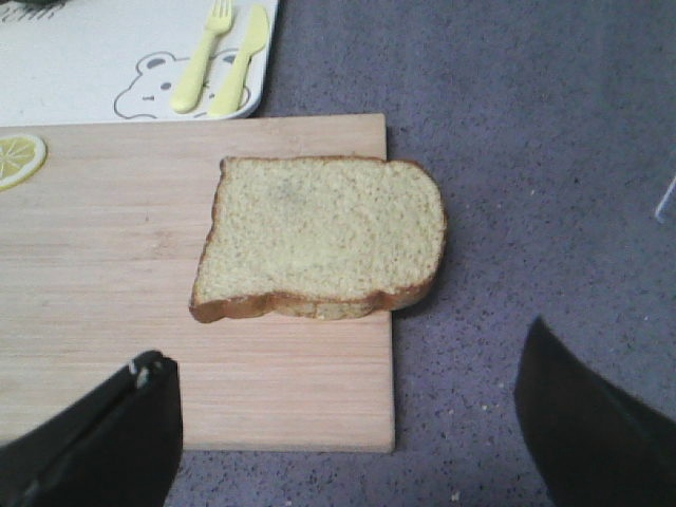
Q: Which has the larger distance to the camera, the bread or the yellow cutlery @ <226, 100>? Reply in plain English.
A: Between the bread and the yellow cutlery @ <226, 100>, the more distant from the lens is the yellow cutlery.
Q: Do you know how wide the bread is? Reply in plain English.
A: The bread is roughly 13.9 centimetres across.
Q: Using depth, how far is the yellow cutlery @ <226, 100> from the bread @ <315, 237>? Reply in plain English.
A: Taking depth into account, the yellow cutlery @ <226, 100> and the bread @ <315, 237> are 18.0 centimetres apart.
